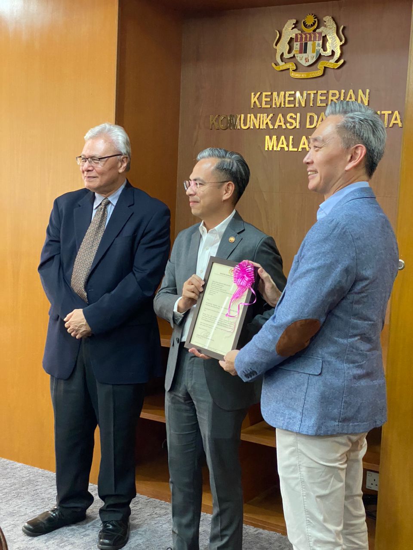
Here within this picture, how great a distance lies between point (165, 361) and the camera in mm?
3734

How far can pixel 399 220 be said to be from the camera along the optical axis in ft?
8.82

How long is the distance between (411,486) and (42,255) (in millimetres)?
1922

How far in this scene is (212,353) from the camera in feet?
7.54

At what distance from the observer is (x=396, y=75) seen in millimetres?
3398

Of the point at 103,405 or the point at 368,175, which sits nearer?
the point at 368,175

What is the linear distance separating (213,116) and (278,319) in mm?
2308

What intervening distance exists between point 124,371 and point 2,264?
1.31 m

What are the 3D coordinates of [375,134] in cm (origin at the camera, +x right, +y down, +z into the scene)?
(49, -41, 193)

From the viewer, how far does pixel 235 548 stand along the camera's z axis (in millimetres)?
2562

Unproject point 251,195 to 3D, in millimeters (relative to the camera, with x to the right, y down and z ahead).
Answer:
(257, -457, 3838)

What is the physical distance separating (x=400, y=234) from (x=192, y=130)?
171 cm

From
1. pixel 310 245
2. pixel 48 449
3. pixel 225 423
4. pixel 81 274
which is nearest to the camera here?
pixel 310 245

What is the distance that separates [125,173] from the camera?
11.6ft

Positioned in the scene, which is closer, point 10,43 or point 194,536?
point 194,536

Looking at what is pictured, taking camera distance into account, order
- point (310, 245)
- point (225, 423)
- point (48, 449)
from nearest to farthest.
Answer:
point (310, 245), point (225, 423), point (48, 449)

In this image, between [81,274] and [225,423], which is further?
[81,274]

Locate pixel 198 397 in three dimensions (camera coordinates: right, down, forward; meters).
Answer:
(-0.03, 0.47, 2.56)

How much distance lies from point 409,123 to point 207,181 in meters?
0.84

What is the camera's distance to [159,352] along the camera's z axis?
10.3 feet

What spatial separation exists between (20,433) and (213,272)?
204 cm

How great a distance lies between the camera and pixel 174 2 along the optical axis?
3738mm

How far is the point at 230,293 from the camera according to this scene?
2.33 m
